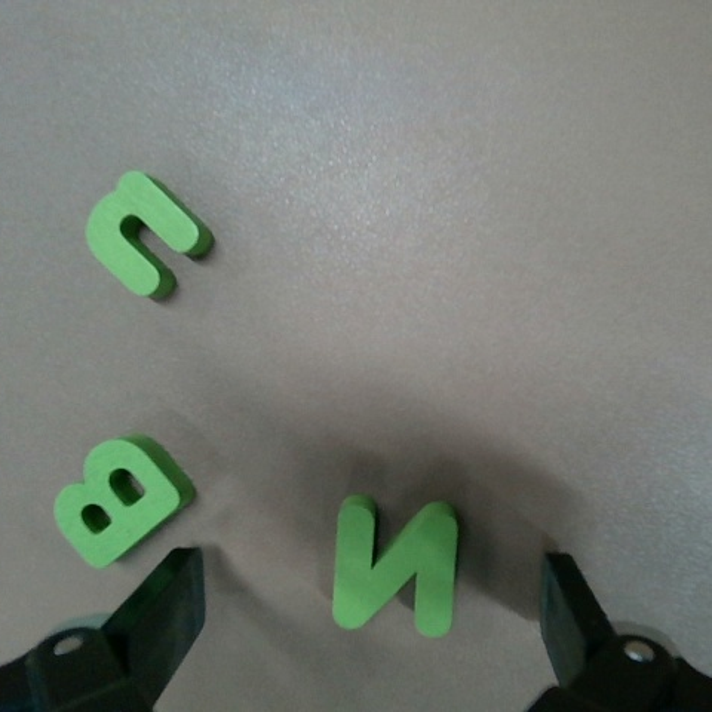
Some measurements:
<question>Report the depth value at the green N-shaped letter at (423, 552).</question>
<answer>141 millimeters</answer>
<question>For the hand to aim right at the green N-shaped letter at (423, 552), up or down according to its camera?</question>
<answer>up</answer>
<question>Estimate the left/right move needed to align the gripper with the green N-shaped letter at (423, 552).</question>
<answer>right 14 millimeters</answer>
